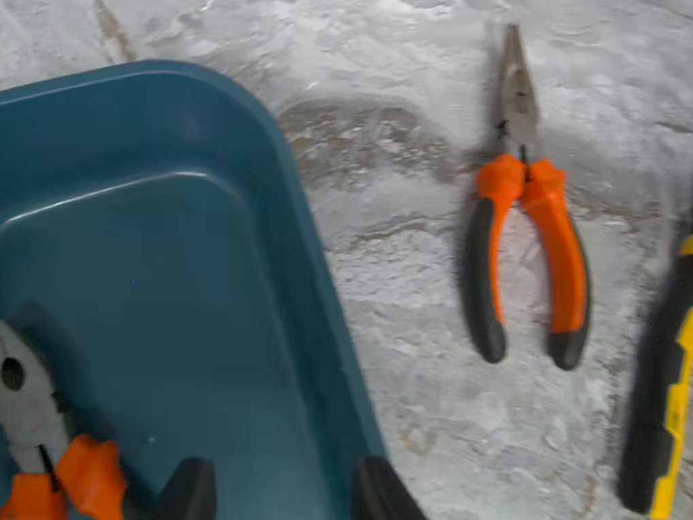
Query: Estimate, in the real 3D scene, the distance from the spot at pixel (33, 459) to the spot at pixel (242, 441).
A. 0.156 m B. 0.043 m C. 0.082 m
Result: C
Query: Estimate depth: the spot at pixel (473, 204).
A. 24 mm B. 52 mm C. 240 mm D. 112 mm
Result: C
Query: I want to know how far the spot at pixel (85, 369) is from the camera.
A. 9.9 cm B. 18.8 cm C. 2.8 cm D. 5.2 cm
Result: B
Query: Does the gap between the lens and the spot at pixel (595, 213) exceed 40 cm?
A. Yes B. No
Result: B
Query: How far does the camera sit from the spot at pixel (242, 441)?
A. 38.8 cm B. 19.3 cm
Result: B
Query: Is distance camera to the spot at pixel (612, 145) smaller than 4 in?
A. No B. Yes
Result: A
